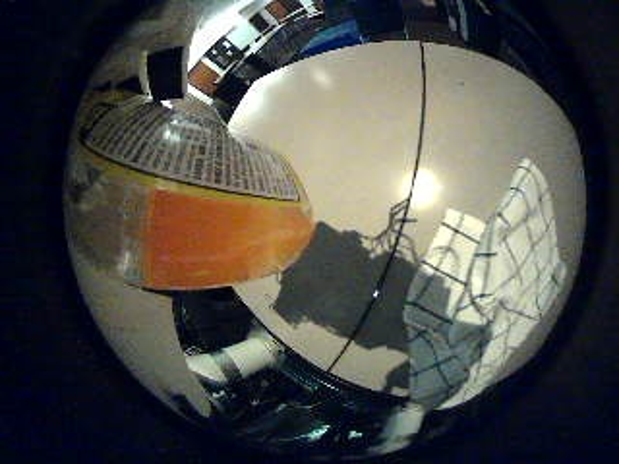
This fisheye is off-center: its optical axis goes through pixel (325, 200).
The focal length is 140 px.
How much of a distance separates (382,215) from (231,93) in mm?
2494

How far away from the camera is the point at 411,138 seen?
20.7 cm

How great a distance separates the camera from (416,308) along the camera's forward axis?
0.142 metres

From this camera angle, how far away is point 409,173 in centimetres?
19.7

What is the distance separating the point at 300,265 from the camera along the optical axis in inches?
9.14

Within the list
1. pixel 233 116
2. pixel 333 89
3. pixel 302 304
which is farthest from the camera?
pixel 233 116

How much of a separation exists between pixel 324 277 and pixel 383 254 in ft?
0.329

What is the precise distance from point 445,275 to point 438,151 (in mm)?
180

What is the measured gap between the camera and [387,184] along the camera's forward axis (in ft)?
0.680

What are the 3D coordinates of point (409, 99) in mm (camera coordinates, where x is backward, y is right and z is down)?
(-224, 154, -182)

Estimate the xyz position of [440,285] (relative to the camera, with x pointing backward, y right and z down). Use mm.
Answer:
(-140, 147, 120)

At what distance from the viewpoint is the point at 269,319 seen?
0.226m

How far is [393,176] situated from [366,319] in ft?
0.718

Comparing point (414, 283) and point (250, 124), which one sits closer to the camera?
point (414, 283)

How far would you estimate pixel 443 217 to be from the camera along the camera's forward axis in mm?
163

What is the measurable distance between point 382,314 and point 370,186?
0.192 m

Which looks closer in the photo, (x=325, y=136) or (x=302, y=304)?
(x=302, y=304)

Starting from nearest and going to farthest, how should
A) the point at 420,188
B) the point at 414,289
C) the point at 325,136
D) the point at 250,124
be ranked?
the point at 414,289, the point at 420,188, the point at 325,136, the point at 250,124

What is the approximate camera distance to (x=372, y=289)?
0.576ft

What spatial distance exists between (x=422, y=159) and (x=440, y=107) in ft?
0.407

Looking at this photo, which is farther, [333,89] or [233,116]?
[233,116]

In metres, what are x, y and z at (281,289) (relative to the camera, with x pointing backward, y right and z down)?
(-0.235, -0.089, 0.179)

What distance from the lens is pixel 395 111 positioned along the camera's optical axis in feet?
0.759
